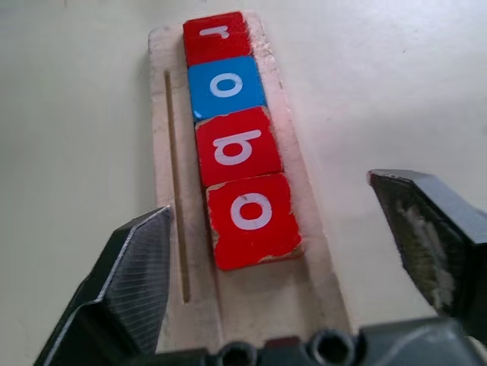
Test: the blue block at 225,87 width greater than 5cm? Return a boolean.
false
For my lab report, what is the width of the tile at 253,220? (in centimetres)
2.9cm
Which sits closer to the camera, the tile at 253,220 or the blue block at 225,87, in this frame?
the tile
